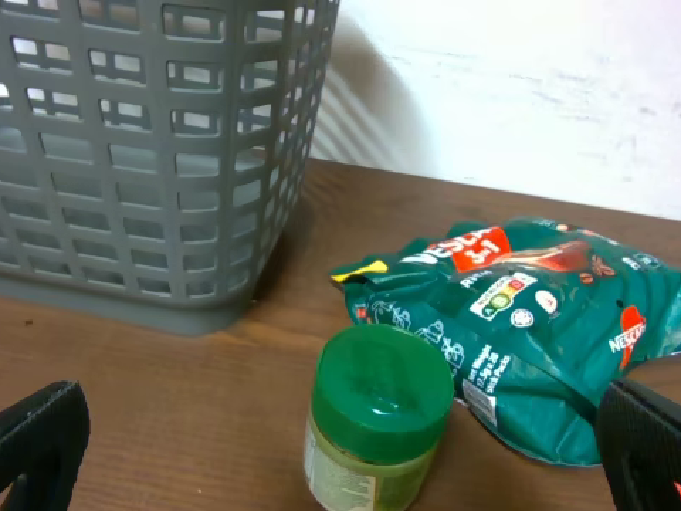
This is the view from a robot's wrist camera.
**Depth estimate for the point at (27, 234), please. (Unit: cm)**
Approximately 27.4 centimetres.

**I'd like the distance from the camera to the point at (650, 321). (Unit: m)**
Approximately 0.296 metres.

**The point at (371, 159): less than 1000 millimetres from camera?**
Yes.

